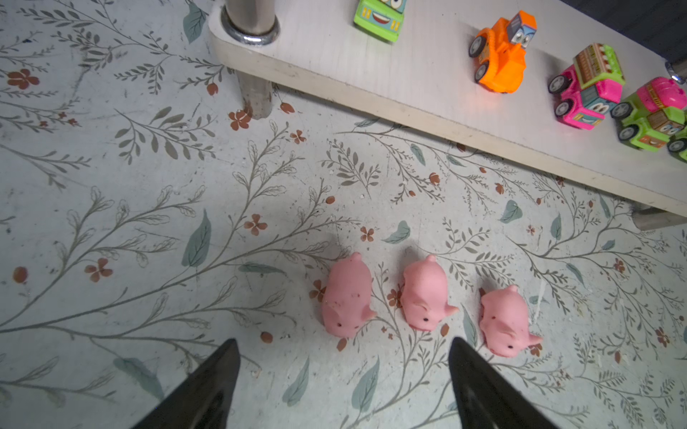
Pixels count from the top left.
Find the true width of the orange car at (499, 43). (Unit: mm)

37 millimeters

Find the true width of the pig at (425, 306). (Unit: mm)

34 millimeters

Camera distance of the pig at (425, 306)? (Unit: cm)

15.8 centimeters

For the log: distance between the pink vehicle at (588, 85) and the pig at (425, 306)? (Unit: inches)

7.7 inches

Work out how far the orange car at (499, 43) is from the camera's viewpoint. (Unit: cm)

16.5 centimeters

